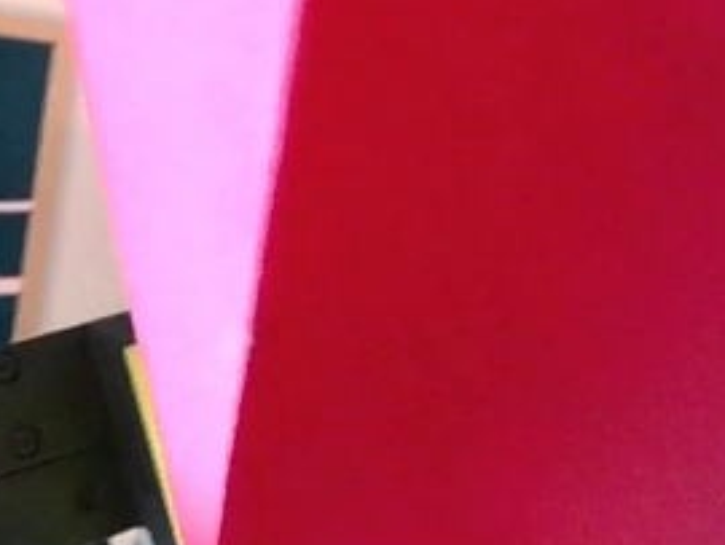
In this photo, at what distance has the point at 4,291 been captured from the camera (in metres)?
0.68

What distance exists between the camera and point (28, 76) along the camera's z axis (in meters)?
0.64

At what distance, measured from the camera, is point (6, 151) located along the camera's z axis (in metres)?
0.65

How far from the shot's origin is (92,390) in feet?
0.68

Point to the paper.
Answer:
(624, 124)

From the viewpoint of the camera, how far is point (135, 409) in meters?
0.19
